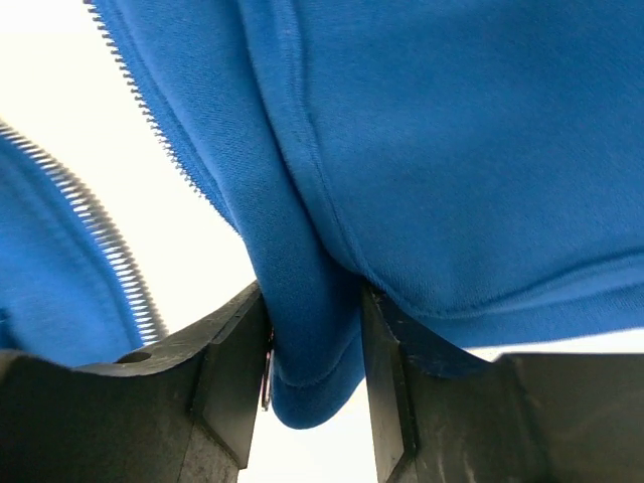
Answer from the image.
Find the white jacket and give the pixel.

not in the image

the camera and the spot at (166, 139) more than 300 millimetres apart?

no

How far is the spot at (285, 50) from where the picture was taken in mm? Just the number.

108

